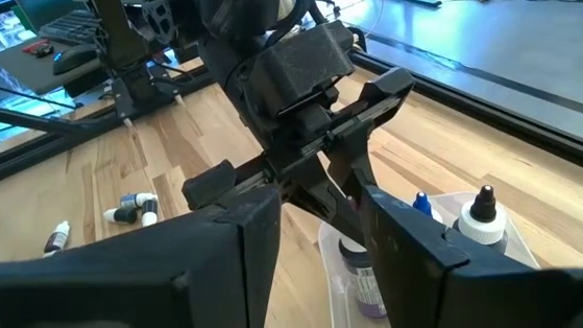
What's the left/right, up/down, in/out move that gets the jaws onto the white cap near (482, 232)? 11.1 cm to the right, 7.5 cm down, 8.6 cm forward
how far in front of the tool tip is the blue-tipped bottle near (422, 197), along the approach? 9.6 cm
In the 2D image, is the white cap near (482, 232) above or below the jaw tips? below
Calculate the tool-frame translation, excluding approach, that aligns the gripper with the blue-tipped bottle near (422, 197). 7.3 cm to the right, 5.5 cm down
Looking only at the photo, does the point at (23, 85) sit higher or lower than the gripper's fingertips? higher
